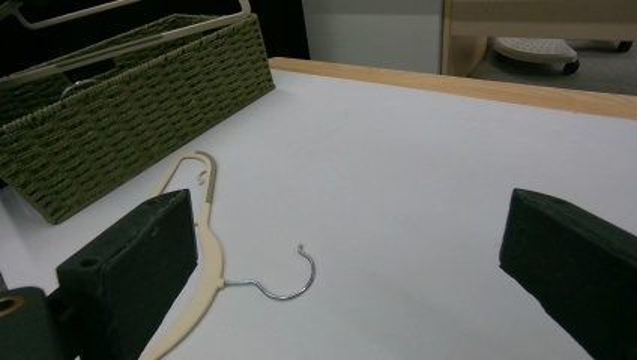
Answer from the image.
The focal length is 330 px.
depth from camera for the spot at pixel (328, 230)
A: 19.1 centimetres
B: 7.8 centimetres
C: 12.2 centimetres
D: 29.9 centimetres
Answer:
D
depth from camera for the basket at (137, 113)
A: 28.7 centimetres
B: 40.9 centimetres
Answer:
B
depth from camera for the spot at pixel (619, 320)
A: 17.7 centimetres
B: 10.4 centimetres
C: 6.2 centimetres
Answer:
C
